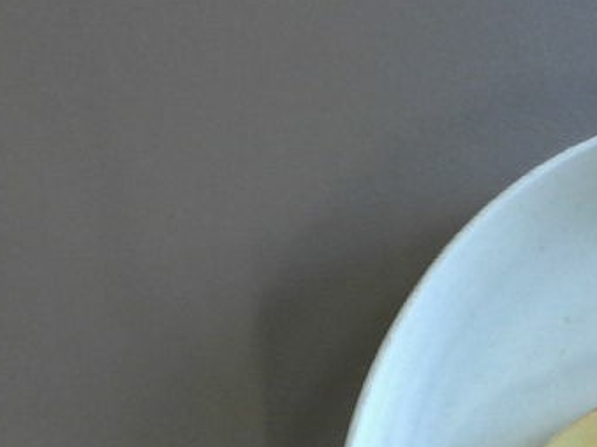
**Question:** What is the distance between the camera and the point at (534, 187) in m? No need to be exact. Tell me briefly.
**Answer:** Roughly 0.19 m from the viewpoint.

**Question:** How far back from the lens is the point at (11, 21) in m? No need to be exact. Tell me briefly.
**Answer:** Depth: 0.19 m.

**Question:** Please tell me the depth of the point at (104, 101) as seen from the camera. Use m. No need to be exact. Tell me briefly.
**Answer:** Approximately 0.19 m.

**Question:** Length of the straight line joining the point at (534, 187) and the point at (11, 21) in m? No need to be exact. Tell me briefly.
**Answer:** approx 0.13 m

